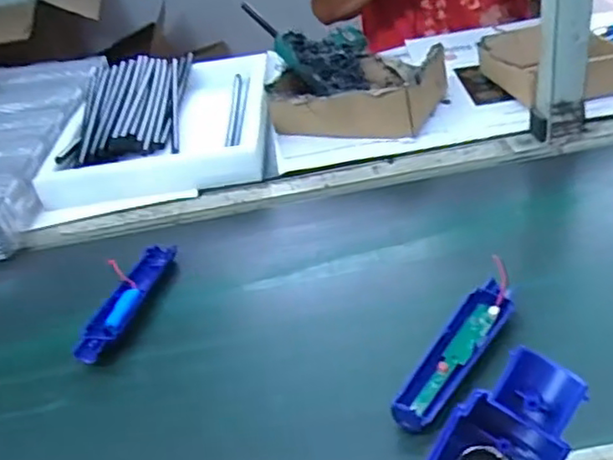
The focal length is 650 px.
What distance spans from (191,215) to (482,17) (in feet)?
2.438

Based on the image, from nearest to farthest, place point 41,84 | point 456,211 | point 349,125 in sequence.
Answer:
point 456,211
point 349,125
point 41,84

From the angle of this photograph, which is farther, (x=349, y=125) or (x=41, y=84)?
(x=41, y=84)

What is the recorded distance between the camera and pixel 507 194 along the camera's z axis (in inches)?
31.10

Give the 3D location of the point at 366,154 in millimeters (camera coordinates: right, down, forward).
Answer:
(78, -98, 840)

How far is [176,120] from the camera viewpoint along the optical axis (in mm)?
926

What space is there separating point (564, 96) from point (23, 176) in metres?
0.667

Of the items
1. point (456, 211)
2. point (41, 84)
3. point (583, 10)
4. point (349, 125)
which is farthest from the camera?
point (41, 84)

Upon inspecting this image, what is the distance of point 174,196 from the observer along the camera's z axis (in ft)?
2.694

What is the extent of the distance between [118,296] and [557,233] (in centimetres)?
50.5

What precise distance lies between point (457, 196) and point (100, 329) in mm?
437

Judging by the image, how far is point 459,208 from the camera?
2.568 feet

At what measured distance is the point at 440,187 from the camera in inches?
31.02

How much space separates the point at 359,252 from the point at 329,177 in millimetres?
166

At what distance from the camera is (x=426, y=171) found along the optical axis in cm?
79.6

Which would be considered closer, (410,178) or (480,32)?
(410,178)

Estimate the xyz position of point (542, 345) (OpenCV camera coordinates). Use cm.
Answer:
(25.2, 12.3, 69.3)

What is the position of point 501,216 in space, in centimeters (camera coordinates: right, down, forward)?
(23.5, -1.7, 78.3)

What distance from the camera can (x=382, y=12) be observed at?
1.304m

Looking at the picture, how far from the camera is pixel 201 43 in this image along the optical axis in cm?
246.4

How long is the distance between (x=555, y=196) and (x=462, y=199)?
11.5 centimetres

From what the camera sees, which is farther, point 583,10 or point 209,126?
point 209,126

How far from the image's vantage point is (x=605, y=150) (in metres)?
0.801
